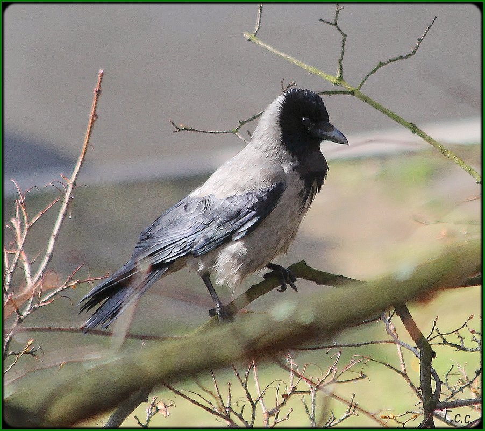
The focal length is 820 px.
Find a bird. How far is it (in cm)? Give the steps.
Pixel: (232, 212)
Opposite edges: (84, 330), (333, 126)
Size in the image = √((333 - 84)² + (330 - 126)²) = 322 px
True size ≈ 41.0 cm
Depth = focal length · true size / size in the image = 820 · 41.0 / 322 = 104.4 cm
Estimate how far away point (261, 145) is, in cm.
106.9
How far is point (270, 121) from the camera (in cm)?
107.5
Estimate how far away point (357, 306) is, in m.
0.509
